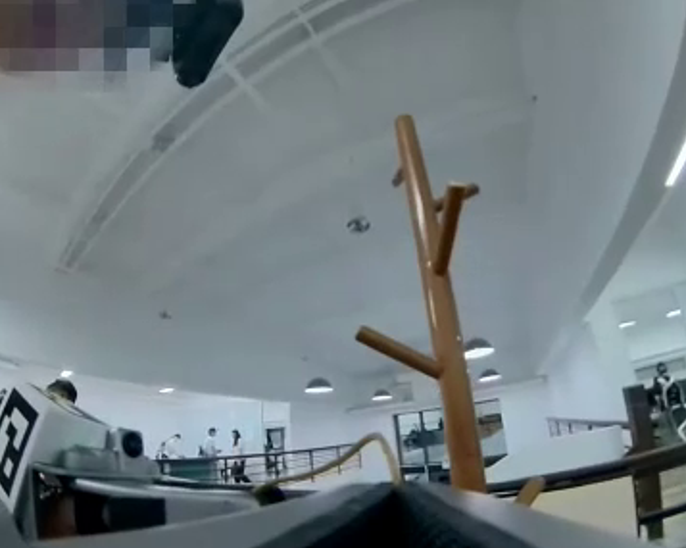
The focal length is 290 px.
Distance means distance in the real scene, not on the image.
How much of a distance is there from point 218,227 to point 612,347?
4.748m

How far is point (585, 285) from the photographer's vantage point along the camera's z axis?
1925 mm

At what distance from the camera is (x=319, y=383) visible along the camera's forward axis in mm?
5332

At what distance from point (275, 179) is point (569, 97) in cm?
254.9

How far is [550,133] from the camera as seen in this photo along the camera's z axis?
1927 mm

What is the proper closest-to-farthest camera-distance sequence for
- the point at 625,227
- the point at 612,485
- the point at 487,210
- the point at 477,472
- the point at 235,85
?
the point at 477,472, the point at 612,485, the point at 625,227, the point at 235,85, the point at 487,210

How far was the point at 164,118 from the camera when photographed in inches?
78.10

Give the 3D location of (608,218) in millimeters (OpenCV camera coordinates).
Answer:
(1577, -427, 1345)

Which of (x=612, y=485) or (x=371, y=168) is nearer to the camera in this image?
(x=612, y=485)

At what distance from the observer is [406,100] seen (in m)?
2.244

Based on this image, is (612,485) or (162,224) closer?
(612,485)

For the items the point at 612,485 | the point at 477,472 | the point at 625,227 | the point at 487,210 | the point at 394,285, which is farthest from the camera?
the point at 394,285

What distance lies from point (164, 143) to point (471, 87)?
8.171 feet

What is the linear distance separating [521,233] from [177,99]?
13.106ft

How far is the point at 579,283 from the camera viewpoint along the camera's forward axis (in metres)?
2.067

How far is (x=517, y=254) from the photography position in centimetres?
390.0

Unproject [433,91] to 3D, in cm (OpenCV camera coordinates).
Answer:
(66.1, -150.1, 215.3)

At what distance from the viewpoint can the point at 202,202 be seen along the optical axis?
311.1cm

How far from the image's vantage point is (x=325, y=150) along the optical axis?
2672mm

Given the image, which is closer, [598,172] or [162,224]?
[598,172]

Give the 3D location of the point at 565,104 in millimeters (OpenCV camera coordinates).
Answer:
(1394, -1216, 1508)

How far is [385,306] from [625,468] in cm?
469.2

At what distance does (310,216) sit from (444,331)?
3.216 m
